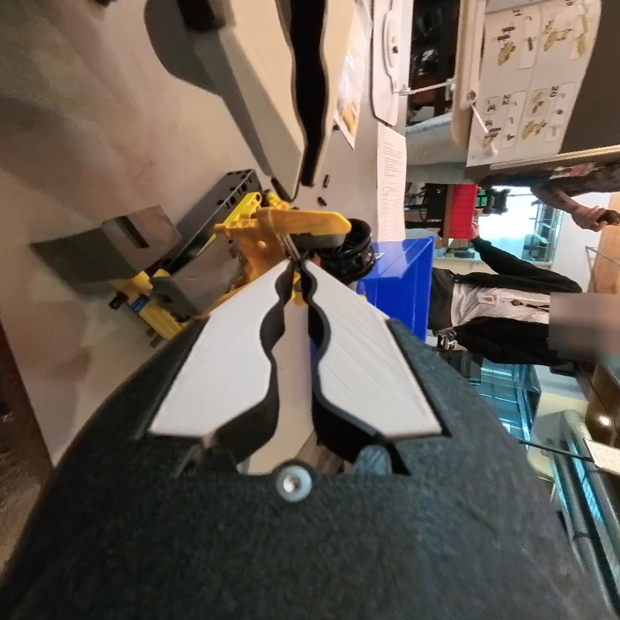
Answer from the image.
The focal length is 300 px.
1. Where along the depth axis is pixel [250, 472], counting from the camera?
30.2 centimeters
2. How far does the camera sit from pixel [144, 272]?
14.2 centimeters
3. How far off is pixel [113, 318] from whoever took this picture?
16.1 centimeters
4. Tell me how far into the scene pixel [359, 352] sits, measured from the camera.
8.6 centimeters
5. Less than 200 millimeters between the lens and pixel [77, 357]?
Yes
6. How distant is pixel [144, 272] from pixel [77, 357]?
5.5 centimeters
